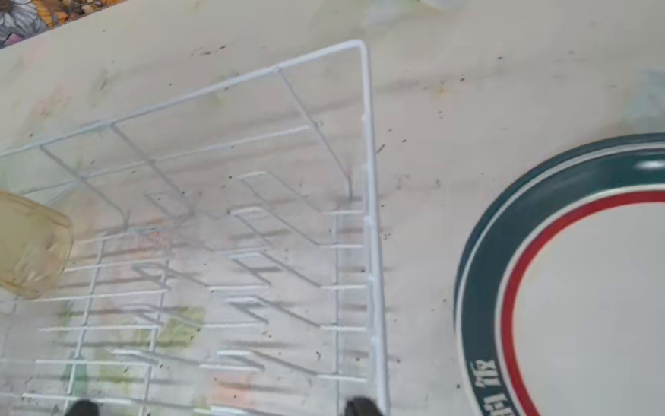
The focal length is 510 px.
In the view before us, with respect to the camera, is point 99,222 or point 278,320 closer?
point 278,320

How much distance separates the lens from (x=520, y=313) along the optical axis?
0.29 metres

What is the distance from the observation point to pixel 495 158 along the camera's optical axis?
35.9 centimetres

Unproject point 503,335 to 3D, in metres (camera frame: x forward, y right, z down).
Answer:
(0.291, 0.081, 0.057)

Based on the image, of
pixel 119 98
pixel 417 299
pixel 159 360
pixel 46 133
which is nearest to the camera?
pixel 417 299

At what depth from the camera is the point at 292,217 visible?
40.2 centimetres

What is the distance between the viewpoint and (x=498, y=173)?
1.164 ft

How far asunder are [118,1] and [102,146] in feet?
0.88

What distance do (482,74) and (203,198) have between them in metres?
0.24

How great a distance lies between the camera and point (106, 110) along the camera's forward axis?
1.808ft

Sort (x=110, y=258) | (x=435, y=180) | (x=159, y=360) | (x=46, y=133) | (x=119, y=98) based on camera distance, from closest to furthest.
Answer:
(x=435, y=180) < (x=159, y=360) < (x=110, y=258) < (x=119, y=98) < (x=46, y=133)

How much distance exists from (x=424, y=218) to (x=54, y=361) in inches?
13.26

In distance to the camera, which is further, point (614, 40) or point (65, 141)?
point (65, 141)

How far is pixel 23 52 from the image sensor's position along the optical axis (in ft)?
2.29

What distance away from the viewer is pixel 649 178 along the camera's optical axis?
0.29 m

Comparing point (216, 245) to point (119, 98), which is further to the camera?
point (119, 98)

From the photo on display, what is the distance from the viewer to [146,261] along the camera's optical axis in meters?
0.44

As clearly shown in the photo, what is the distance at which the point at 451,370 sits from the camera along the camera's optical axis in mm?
324

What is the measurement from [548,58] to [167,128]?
1.094 ft

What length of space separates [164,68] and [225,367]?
0.32m

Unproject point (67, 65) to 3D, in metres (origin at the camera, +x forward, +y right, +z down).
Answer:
(0.628, -0.364, -0.180)

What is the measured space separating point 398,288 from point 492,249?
7.2 centimetres

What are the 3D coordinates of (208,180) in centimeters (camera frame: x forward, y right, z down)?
(45.0, -11.3, -2.2)
